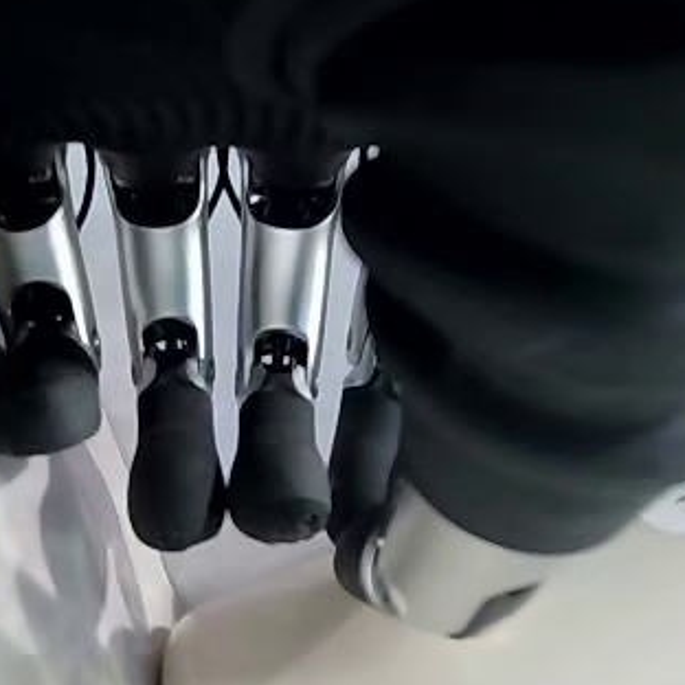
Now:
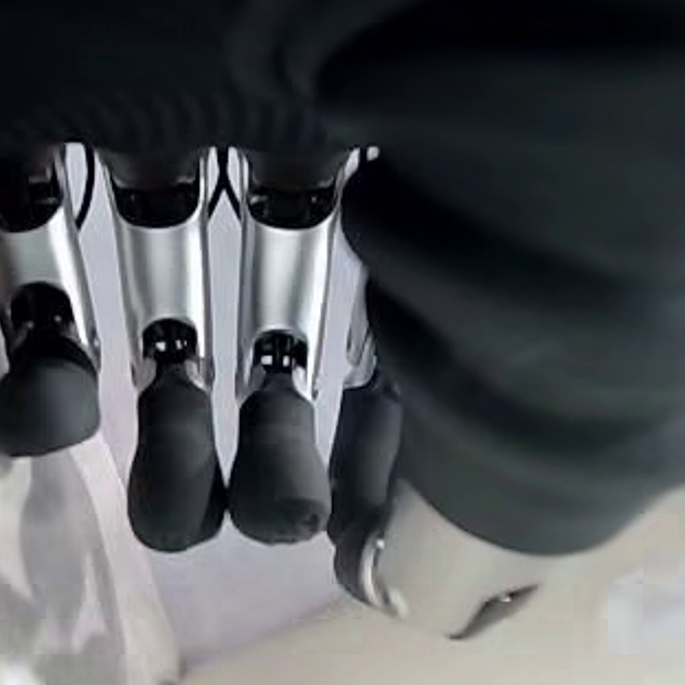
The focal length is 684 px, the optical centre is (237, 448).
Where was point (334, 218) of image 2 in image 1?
on the gripper
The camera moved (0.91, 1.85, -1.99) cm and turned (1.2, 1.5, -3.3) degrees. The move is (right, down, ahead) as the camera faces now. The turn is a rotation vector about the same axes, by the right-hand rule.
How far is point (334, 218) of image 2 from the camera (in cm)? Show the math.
Same point in image 1: it moves with the camera, so can't triangulate
Depth ~ 11.8 cm
